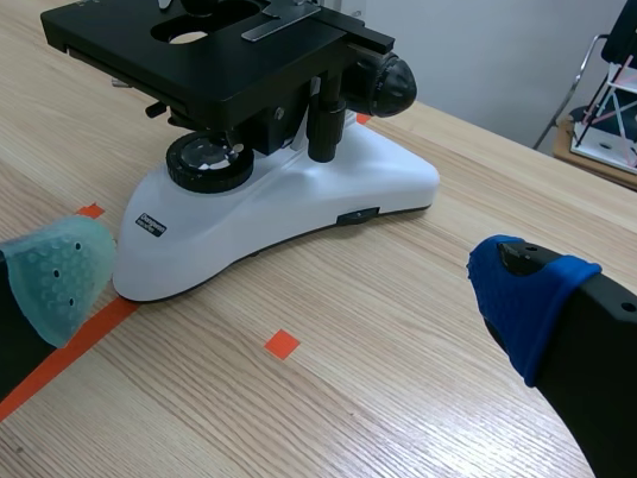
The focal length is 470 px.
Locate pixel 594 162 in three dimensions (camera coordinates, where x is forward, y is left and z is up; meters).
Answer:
(1.081, -0.654, 0.182)

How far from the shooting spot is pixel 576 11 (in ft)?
4.077

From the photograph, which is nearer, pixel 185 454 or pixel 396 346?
pixel 185 454

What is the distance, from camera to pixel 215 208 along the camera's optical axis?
33.7cm

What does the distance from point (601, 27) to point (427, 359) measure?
131.5 cm

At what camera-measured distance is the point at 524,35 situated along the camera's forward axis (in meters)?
1.326

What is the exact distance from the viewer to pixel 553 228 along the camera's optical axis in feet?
1.527

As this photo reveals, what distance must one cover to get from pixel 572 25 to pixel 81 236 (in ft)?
4.961

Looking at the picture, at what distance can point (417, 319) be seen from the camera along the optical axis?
0.373m

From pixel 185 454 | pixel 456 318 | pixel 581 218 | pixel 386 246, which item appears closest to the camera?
pixel 185 454

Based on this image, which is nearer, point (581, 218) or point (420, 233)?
point (420, 233)

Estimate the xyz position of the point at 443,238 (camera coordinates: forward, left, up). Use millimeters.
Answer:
(440, -119, 1)

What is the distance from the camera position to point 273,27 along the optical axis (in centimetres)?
27.7

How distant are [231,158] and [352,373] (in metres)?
0.180

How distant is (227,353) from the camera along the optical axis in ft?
1.099

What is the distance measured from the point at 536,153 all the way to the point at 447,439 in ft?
1.266

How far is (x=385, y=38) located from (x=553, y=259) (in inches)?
9.06

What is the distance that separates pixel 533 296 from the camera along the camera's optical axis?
0.095 meters

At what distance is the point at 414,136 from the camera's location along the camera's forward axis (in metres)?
0.553

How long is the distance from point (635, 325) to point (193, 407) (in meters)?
0.287

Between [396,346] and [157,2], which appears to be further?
[396,346]

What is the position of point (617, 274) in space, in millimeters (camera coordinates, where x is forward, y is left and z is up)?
(432, -283, -33)

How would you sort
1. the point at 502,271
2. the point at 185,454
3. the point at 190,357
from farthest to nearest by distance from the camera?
1. the point at 190,357
2. the point at 185,454
3. the point at 502,271
